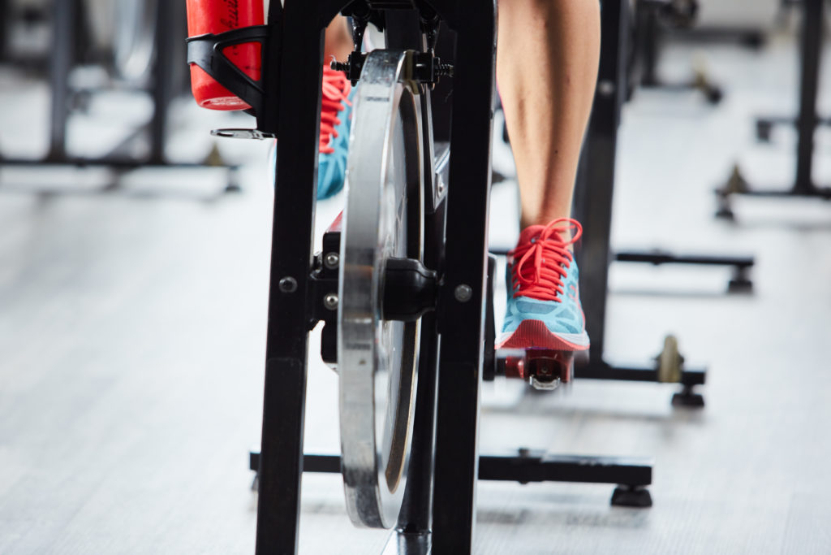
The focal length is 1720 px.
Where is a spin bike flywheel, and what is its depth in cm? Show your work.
Position in the image: (360, 289)
Opposite edges: (371, 526), (387, 54)
Size in pixels = √((387 - 371)² + (526 - 54)²) = 472 px
True size ≈ 44.1 cm
Distance = focal length · true size / size in pixels = 1720 · 44.1 / 472 = 160.7 cm
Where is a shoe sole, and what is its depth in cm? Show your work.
Position in the image: (539, 339)
Opposite edges: (500, 338), (588, 344)
Size in pixels = √((588 - 500)² + (344 - 338)²) = 88 px
True size ≈ 9.7 cm
Distance = focal length · true size / size in pixels = 1720 · 9.7 / 88 = 189.6 cm
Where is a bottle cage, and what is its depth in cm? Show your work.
Position in the image: (226, 67)
Opposite edges: (206, 34), (263, 101)
Size in pixels = √((263 - 206)² + (101 - 34)²) = 88 px
True size ≈ 8.5 cm
Distance = focal length · true size / size in pixels = 1720 · 8.5 / 88 = 166.1 cm
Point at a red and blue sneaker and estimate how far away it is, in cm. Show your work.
Position in the image: (544, 291)
Opposite edges: (541, 348), (549, 223)
Size in pixels = √((549 - 541)² + (348 - 223)²) = 125 px
True size ≈ 13.9 cm
Distance = focal length · true size / size in pixels = 1720 · 13.9 / 125 = 191.3 cm
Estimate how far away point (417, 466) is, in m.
1.919
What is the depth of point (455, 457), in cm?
168.2
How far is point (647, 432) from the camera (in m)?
2.412
